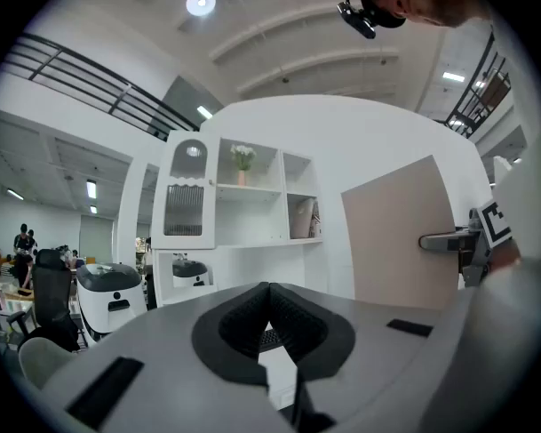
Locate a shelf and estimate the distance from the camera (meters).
(239, 204), 0.935 meters

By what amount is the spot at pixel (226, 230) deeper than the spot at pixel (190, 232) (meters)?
Around 0.304 meters

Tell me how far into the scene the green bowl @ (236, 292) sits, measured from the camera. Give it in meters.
I can't see the green bowl here.

